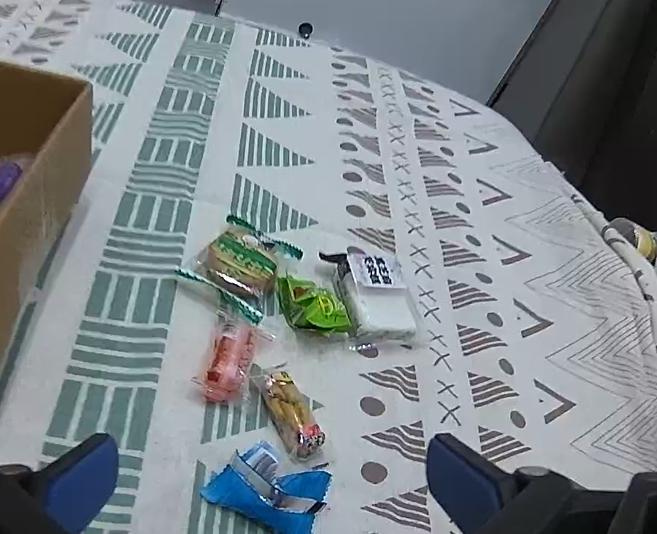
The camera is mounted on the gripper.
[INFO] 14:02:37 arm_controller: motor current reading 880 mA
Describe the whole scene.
Several small wrapped packets lie in a loose group on a pale cloth printed with green and grey geometric patterns. Part of a cardboard box stands at the left edge, and two dark gripper fingers reach in from the bottom corners. A plain grey surface and darker shapes are behind the cloth.
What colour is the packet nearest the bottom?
Bright blue
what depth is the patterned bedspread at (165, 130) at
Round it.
~45 centimetres
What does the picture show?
A gripper is positioned over a patterned cloth with a handful of small packaged items on it and a cardboard box to the left.
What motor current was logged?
The logged motor current was 880 mA.
